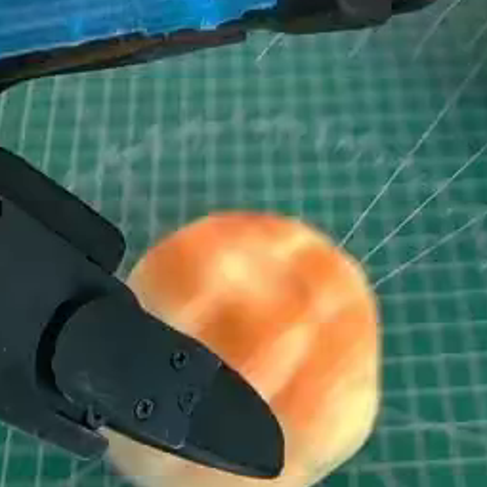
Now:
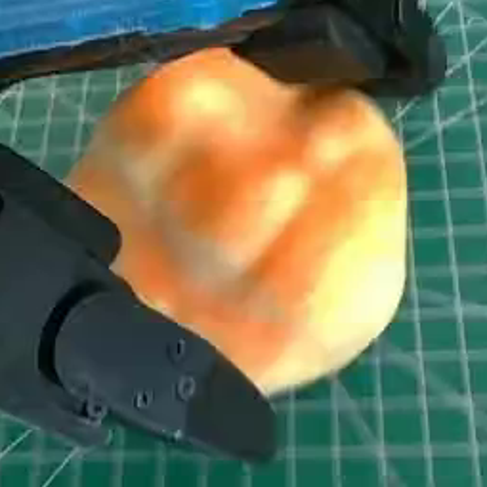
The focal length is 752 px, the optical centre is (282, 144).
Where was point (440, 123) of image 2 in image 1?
[396, 268]
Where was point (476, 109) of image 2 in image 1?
[423, 257]
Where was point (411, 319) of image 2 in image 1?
[380, 435]
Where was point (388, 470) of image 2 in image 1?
out of view
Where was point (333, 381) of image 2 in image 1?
out of view
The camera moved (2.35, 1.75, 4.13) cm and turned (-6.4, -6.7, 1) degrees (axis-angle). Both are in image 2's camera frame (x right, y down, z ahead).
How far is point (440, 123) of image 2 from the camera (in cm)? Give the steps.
In image 1: (396, 268)
Lens distortion: small
Corrected for the turn = (396, 268) rotated by (6.4, 6.7, -1) degrees = (488, 182)
Parallax in y = 182 - 123 = 59 px
Pixels from centre = 182 - 144 = 38 px
Depth = (focal length * move down - pixels from centre * move ahead) / parallax = (752 * 1.75 - 38 * 4.13) / 59 = (1316 - 156.94) / 59 = 1159.06 / 59 = 19.6 cm
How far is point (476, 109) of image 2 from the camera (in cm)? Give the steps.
In image 1: (423, 257)
Lens distortion: small
Corrected for the turn = (423, 257) rotated by (6.4, 6.7, -1) degrees = (516, 171)
Parallax in y = 171 - 109 = 62 px
Pixels from centre = 171 - 144 = 27 px
Depth = (focal length * move down - pixels from centre * move ahead) / parallax = (752 * 1.75 - 27 * 4.13) / 62 = (1316 - 111.51) / 62 = 1204.49 / 62 = 19.4 cm
